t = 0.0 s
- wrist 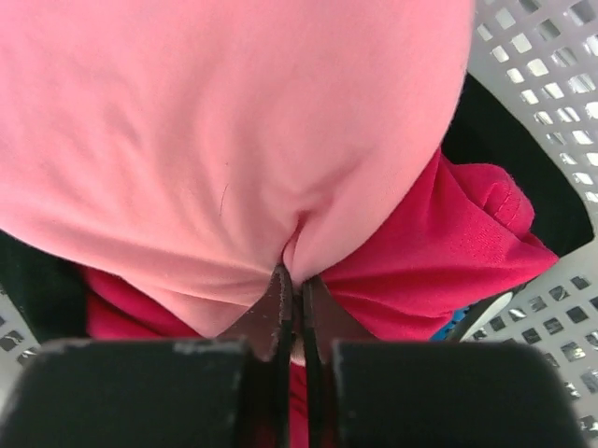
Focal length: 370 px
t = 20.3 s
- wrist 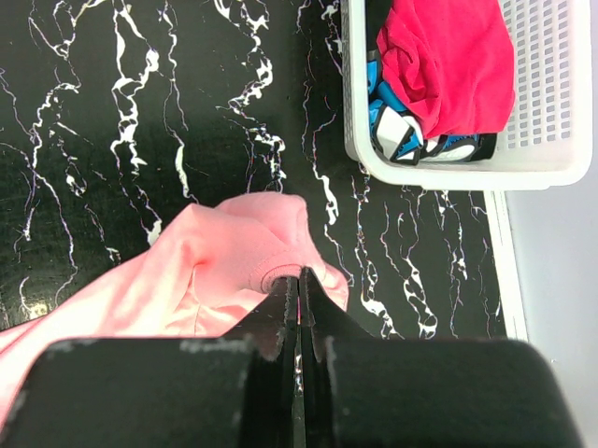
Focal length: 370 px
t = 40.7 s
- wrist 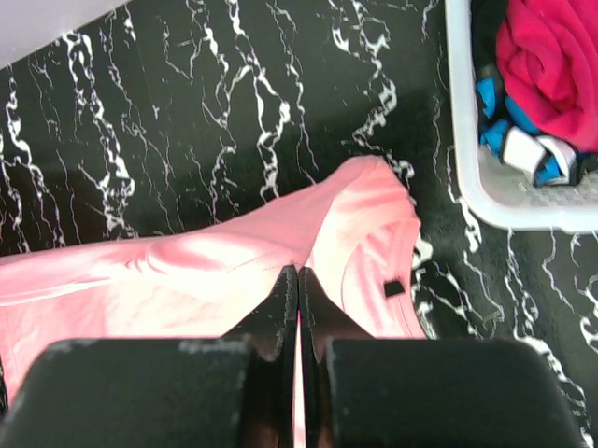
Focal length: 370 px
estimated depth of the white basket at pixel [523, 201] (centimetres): 25.0
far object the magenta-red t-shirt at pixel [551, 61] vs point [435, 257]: point [435, 257]
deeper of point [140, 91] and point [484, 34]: point [140, 91]
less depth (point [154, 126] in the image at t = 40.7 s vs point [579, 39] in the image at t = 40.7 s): point [579, 39] in the image at t = 40.7 s
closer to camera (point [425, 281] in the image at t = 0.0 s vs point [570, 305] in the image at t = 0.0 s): point [425, 281] in the image at t = 0.0 s
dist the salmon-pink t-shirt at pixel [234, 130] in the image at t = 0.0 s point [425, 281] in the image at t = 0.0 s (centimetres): 8.5
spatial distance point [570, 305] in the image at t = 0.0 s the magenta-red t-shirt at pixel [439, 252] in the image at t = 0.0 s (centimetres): 8.1
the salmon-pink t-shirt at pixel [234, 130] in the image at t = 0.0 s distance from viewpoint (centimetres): 12.1
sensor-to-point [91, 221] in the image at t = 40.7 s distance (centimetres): 46.9
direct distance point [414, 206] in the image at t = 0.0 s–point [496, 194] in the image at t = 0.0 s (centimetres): 2.8
